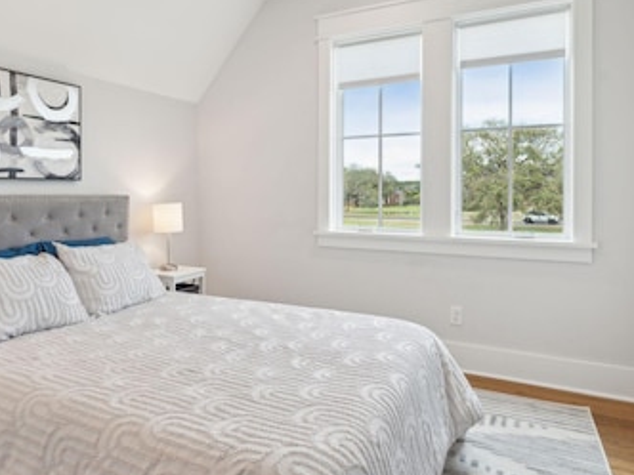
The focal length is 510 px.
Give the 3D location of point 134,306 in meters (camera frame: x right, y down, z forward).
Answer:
(-1.07, 0.39, 2.89)

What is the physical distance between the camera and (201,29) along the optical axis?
3873mm

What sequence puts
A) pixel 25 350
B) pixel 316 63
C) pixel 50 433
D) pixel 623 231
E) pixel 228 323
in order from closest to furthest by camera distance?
pixel 50 433 < pixel 25 350 < pixel 228 323 < pixel 623 231 < pixel 316 63

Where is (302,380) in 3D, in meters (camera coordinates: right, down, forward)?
(-0.06, 0.50, 1.86)

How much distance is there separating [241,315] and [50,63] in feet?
6.80

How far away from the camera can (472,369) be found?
3781mm

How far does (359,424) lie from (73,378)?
100cm

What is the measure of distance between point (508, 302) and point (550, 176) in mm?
869

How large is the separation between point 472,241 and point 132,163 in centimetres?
256

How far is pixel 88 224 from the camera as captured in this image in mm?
3362

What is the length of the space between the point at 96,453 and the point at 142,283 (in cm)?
164

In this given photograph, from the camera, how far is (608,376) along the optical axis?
3.47 meters

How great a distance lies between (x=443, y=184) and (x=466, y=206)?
0.23m

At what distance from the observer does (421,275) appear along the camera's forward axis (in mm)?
3838

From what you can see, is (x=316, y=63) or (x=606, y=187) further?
(x=316, y=63)

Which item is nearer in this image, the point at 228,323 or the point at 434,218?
the point at 228,323

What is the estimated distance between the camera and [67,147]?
3232 mm

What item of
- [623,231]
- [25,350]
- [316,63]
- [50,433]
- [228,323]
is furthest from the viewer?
[316,63]

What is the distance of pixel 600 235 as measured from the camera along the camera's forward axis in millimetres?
3410

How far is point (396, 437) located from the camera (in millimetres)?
1693

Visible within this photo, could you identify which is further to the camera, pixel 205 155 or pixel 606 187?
pixel 205 155

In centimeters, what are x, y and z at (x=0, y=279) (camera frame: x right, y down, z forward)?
(-150, 20, 228)

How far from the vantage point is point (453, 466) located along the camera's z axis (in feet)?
8.36
